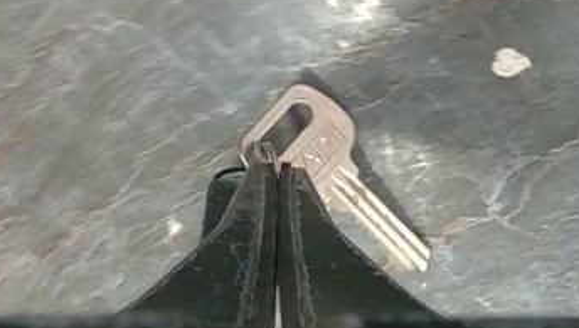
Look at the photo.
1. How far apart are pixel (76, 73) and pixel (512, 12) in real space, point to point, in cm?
10.8 cm.
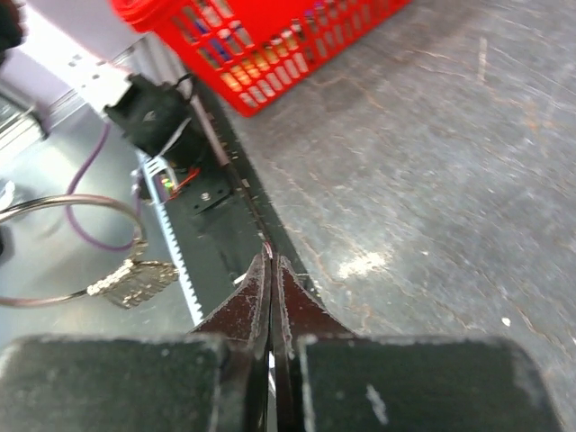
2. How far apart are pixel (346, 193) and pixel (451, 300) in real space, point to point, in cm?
16.8 cm.
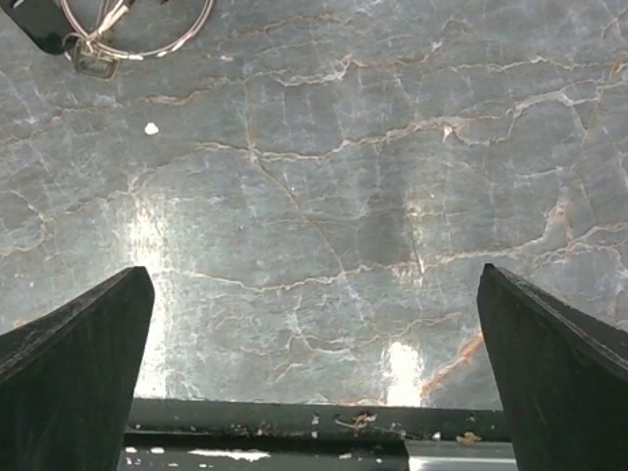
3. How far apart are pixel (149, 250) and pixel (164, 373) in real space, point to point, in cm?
7.0 cm.
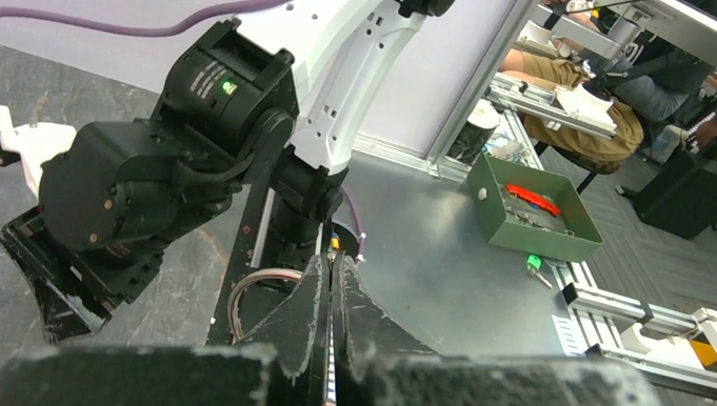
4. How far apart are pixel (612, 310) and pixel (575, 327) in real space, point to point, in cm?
8.5 cm.
